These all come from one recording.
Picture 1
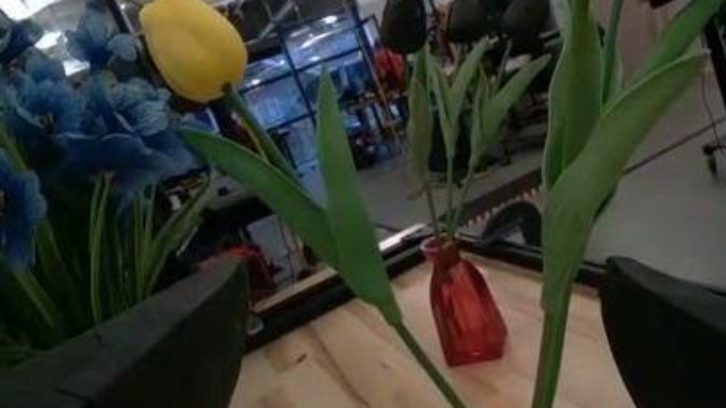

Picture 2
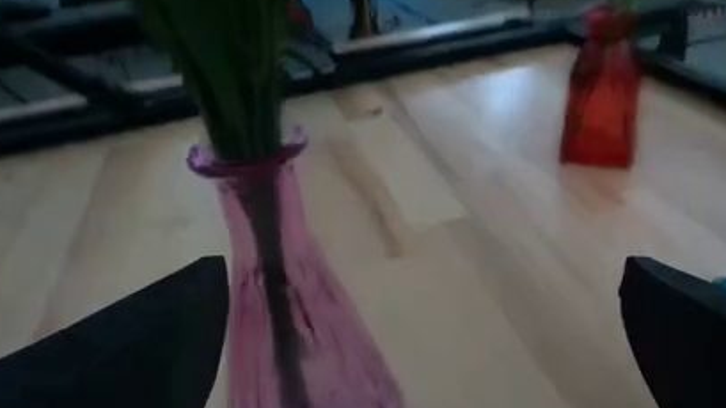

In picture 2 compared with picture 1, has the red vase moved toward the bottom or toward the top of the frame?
toward the top
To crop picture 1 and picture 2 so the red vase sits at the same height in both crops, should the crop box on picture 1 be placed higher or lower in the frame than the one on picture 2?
lower
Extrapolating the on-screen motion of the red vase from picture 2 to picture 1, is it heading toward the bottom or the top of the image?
the bottom
